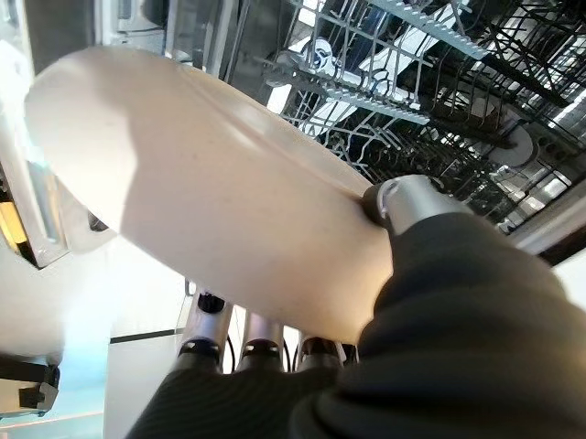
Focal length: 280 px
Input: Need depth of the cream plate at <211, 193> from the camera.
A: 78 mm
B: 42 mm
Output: A
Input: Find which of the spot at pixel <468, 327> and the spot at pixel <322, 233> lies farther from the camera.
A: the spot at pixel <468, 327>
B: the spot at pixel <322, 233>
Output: B
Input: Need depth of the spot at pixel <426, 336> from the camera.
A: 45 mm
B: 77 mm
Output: A
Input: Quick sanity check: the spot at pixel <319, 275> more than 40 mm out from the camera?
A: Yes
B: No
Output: A
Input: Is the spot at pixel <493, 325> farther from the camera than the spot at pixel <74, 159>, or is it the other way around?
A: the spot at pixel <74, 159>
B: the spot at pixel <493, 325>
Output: A
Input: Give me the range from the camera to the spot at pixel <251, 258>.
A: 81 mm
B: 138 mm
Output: A
